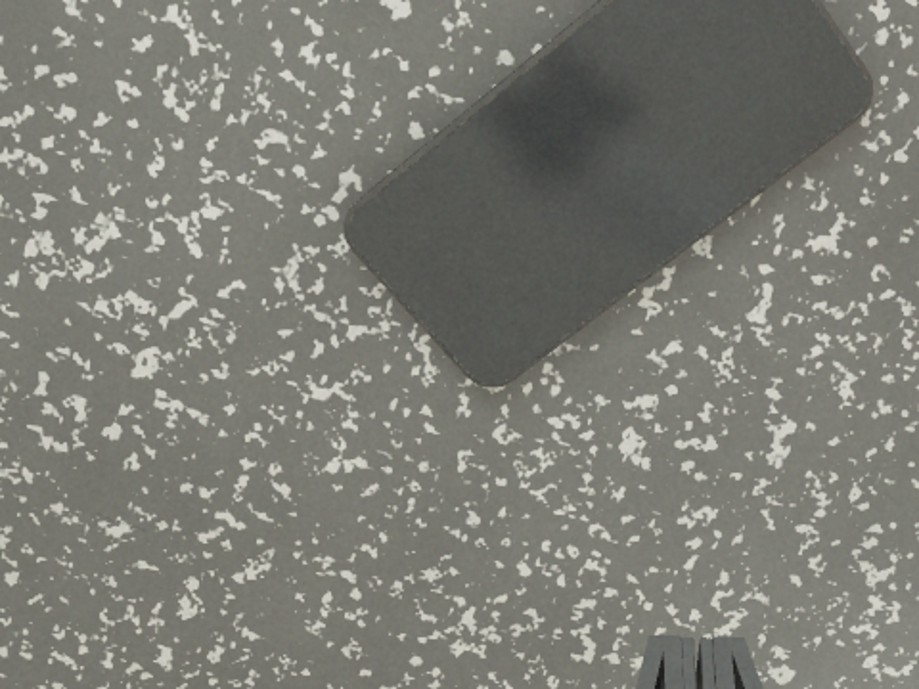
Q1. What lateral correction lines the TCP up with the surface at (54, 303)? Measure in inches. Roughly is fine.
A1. left: 7 inches

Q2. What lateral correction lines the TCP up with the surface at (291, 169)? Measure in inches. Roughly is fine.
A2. left: 4 inches

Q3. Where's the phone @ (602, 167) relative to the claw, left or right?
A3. left

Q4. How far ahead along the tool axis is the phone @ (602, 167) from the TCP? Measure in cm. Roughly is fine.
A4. roughly 22 centimeters

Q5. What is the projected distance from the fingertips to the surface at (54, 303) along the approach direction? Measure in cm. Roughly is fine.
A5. roughly 20 centimeters

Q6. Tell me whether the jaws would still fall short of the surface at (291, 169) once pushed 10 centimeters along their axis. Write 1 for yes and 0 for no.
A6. 1

